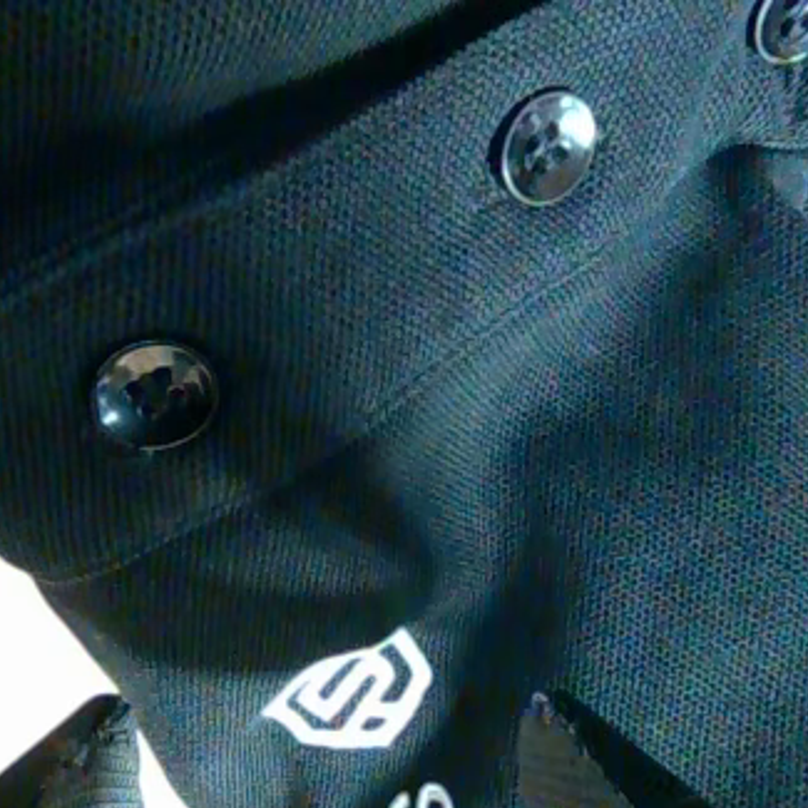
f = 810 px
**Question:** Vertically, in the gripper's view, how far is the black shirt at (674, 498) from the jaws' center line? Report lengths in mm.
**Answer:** 21 mm up in the tool frame.

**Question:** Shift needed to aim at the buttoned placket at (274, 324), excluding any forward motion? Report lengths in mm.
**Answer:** Go 5 mm to the left and 49 mm up.

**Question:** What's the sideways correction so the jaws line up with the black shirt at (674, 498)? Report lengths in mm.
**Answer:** 45 mm to the right, approximately.

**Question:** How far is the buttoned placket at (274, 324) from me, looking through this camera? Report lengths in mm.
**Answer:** It's about 78 mm away.

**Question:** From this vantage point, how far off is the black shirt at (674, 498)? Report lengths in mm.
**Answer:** The depth is 103 mm.

